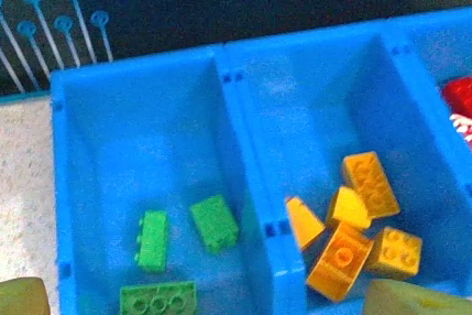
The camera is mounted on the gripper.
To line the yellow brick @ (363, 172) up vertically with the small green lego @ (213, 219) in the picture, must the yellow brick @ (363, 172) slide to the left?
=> yes
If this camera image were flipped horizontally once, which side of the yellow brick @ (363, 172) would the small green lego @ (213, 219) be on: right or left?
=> right
